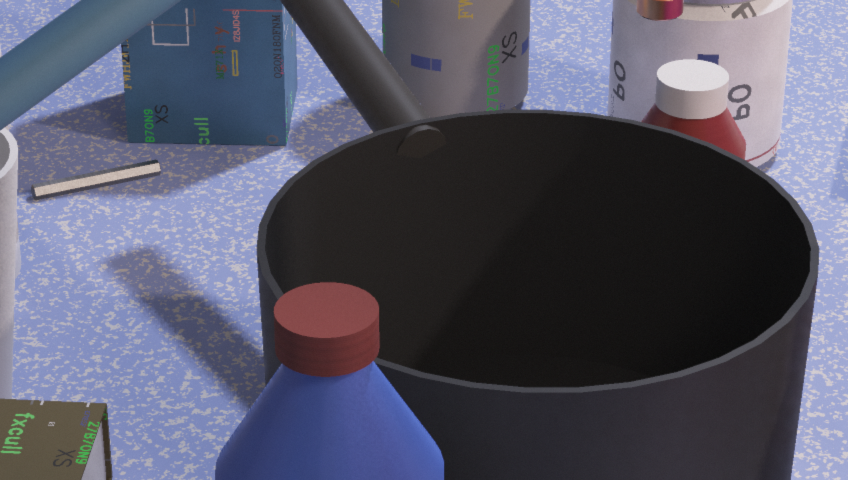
Query: Checking: how far is point [629, 82] from my camera right now? I need it in inches. Return JSON.
Result: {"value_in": 43.2}
Query: How far is the pot @ [554, 281] from me, looking through this camera? I need it in inches. Return JSON.
Result: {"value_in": 37.5}
Query: please estimate depth for point [599, 365]
I need it in inches. Return JSON.
Result: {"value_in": 37.9}
Query: So is point [510, 101] further from the camera than 30 inches, would you say? Return JSON.
Result: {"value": true}
Query: The pot @ [554, 281] to point [407, 358], how far? I need it in inches. Return JSON.
Result: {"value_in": 2.7}
Query: Depth to point [465, 350], please. I need it in inches. Return JSON.
Result: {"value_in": 38.1}
Query: Point [365, 36]: more than 93 inches from the lens or not? Return JSON.
Result: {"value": false}
Query: depth from camera for point [139, 399]
I need it in inches. Return JSON.
Result: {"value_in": 37.3}
